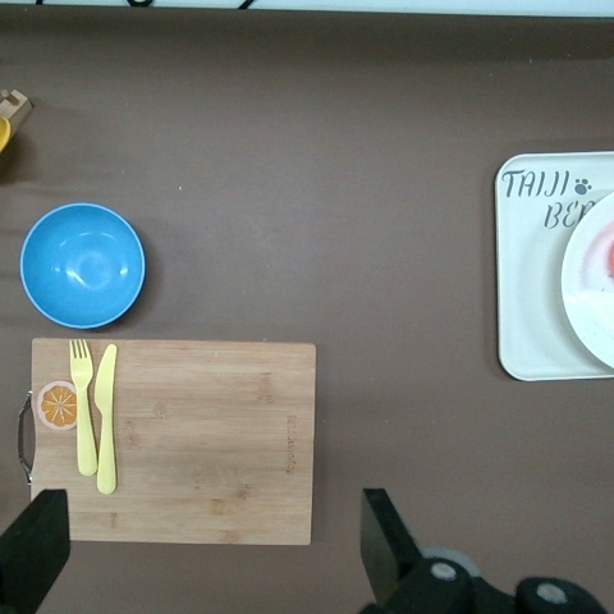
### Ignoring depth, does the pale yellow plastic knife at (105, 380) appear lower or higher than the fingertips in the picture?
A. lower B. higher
B

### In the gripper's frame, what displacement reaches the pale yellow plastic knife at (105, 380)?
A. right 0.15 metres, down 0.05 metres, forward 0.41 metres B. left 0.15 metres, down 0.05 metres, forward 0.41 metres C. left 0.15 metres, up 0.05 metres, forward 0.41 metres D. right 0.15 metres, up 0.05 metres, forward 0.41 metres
B

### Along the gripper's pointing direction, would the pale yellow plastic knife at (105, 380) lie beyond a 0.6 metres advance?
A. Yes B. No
B

